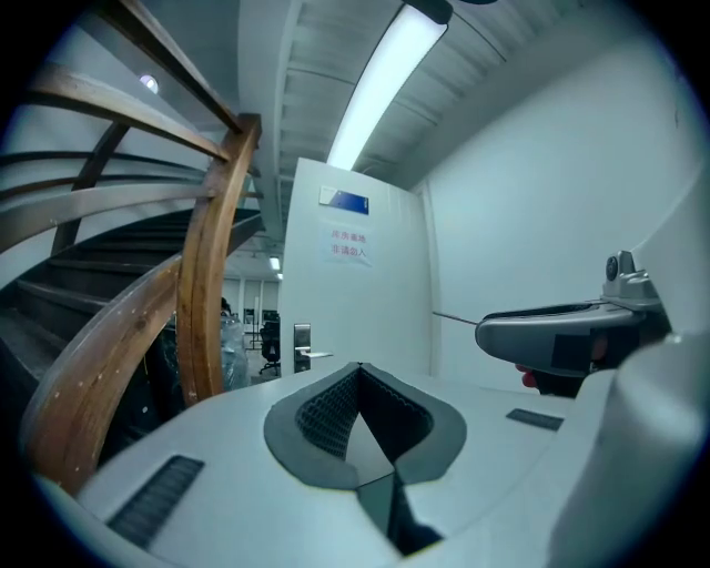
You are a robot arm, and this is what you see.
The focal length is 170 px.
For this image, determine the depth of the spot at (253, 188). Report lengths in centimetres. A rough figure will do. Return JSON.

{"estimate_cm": 146}

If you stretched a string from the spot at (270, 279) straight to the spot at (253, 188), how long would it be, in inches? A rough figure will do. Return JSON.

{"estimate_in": 92}

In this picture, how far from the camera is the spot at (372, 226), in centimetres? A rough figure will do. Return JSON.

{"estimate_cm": 88}

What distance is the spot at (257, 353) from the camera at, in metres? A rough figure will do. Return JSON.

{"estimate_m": 3.90}

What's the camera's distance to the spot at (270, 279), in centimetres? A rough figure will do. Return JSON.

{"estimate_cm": 346}

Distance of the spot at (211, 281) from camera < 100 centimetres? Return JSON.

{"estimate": true}

